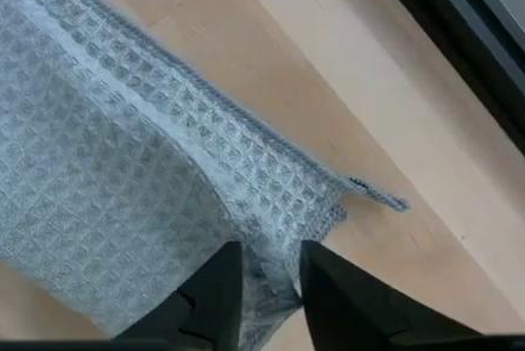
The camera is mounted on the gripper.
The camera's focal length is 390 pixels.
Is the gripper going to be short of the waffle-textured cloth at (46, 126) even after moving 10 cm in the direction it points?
No
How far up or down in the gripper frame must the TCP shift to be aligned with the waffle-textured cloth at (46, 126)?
3.1 cm up
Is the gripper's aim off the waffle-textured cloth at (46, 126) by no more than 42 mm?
No
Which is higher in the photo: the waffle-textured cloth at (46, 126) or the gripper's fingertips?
The waffle-textured cloth at (46, 126)
